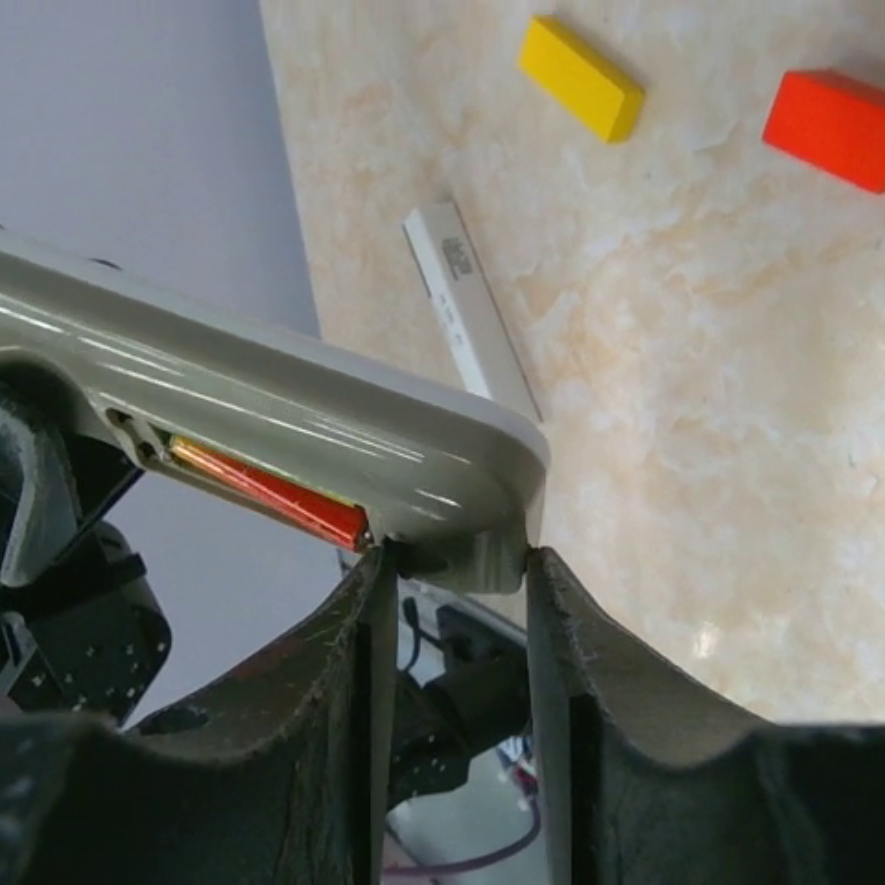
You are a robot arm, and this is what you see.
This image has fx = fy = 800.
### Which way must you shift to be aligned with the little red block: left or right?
Right.

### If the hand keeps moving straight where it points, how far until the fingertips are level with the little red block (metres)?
0.171m.

